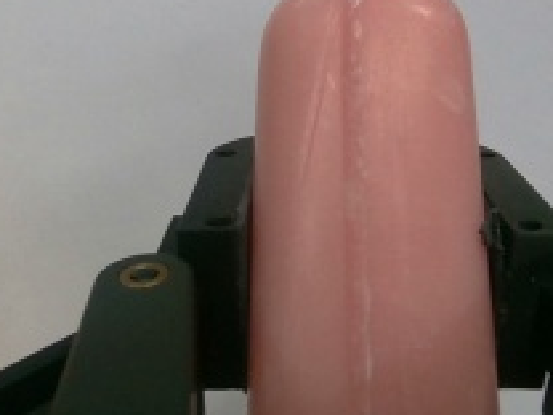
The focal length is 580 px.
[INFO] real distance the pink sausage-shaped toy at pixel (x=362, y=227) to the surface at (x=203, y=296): 1.0 inches
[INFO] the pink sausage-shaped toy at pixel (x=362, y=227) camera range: 3.0 inches
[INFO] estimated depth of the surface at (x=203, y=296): 3.3 inches
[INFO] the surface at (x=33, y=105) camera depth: 8.6 inches
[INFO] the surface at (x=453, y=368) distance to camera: 2.8 inches
